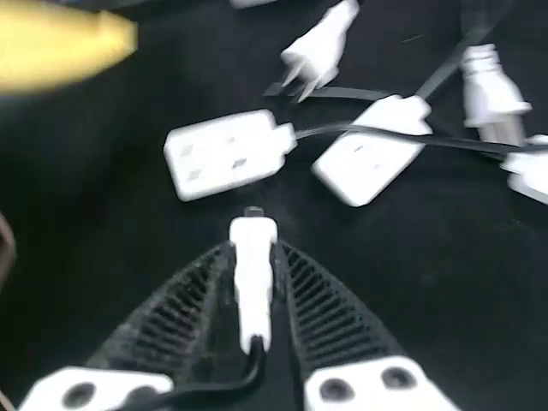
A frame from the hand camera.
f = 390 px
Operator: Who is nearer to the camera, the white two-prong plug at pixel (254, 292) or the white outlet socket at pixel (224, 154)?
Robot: the white two-prong plug
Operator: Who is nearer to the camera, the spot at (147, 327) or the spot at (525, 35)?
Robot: the spot at (147, 327)
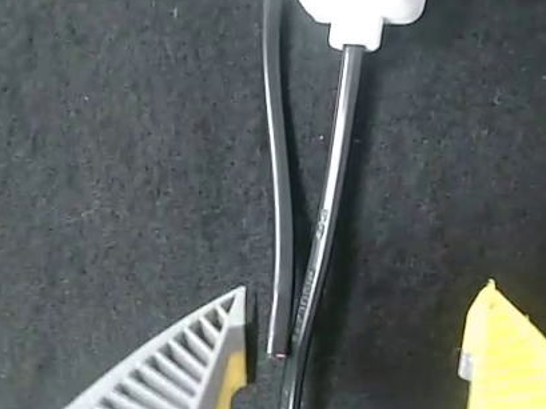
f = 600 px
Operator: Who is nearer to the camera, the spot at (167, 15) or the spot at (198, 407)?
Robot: the spot at (198, 407)
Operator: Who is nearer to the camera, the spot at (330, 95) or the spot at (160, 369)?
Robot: the spot at (160, 369)
